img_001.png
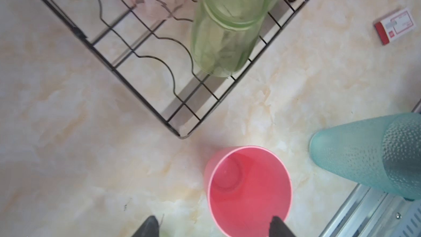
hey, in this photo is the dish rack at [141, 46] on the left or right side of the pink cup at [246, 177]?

left

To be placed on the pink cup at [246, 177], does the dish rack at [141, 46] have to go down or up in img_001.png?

down

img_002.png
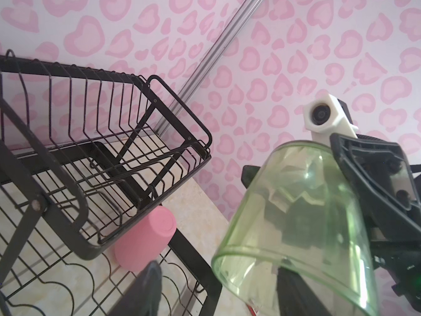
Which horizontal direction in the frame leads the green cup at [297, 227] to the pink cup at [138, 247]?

left

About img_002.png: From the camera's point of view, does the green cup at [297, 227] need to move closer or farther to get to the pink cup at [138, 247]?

farther

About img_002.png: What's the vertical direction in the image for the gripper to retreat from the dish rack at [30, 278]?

up

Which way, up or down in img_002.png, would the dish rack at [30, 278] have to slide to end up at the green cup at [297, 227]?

up

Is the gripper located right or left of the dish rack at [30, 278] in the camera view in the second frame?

right

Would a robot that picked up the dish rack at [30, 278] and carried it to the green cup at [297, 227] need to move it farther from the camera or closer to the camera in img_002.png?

closer

